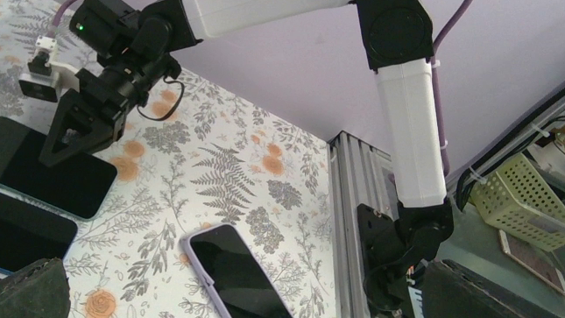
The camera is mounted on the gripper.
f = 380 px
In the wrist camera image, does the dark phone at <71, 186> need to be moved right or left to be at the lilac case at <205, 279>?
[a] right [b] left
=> a
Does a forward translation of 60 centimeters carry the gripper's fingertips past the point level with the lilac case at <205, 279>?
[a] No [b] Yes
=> b
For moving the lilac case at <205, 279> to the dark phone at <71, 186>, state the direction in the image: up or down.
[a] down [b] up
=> b
